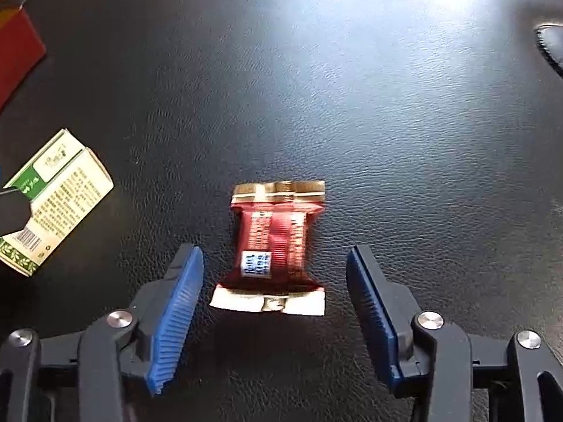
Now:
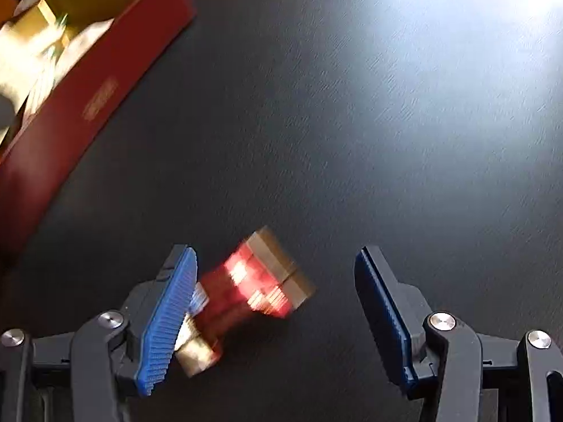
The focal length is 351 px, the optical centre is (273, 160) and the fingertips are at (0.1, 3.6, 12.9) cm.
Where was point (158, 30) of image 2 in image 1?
[4, 73]
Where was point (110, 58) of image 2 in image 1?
out of view
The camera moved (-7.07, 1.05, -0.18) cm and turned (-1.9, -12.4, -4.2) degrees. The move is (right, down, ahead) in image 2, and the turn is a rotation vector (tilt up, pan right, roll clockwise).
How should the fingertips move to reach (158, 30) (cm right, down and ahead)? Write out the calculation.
In image 1: (4, 73)
Lens distortion: too large to triangulate
Depth ≈ 26.9 cm
Right of the camera ≈ -9.6 cm
Down from the camera ≈ -10.9 cm
Offset = (right, down, depth) - fingertips = (-9.6, -10.9, 26.9) - (0.1, 3.6, 12.9) = (-9.7, -14.5, 14.0) cm
If I closed now, would that point be between the fingertips? no
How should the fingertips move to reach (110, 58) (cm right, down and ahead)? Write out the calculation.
In image 1: out of view, so can't triangulate
Depth ≈ 23.1 cm
Right of the camera ≈ -12.0 cm
Down from the camera ≈ -7.5 cm
Offset = (right, down, depth) - fingertips = (-12.0, -7.5, 23.1) - (0.1, 3.6, 12.9) = (-12.1, -11.1, 10.2) cm
If I closed now, would that point be between the fingertips? no
